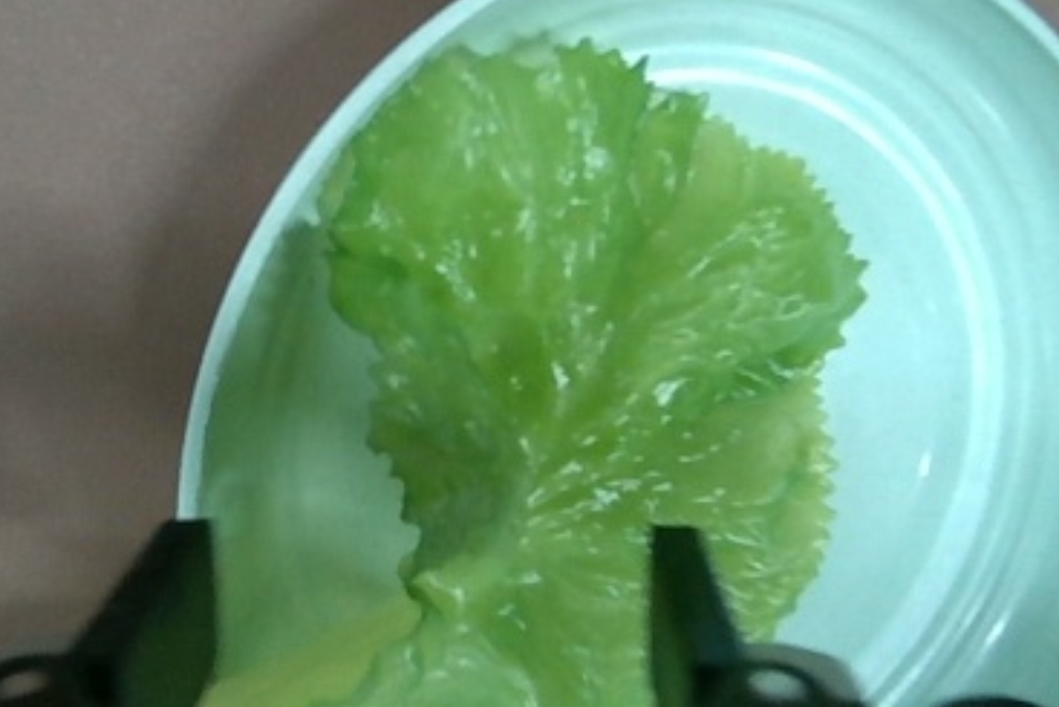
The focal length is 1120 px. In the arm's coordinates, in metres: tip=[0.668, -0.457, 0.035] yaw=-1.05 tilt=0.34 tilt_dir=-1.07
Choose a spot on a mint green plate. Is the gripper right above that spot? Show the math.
Mint green plate: pixel (999, 385)
Where the gripper would land: (429, 617)
Gap right in the picture: about 0.134 m
Gap up in the picture: about 0.012 m
Picture right, in the arm's axes = (cos(yaw), sin(yaw)) = (cos(-1.05), sin(-1.05)) = (0.498, -0.867)
Picture up, in the arm's axes = (-sin(yaw), cos(yaw)) = (0.867, 0.498)
Move = gap right * picture right + gap up * picture up = 0.134 * (0.498, -0.867) + 0.012 * (0.867, 0.498) = (0.077, -0.110) m
New position = tip + move = (0.668, -0.457) + (0.077, -0.110) = (0.745, -0.567) m
Distance to move = sqrt(0.077^2 + (-0.110)^2) = 0.134 m
Lined up (within 0.02 m)? 0.134 >= 0.02, so no
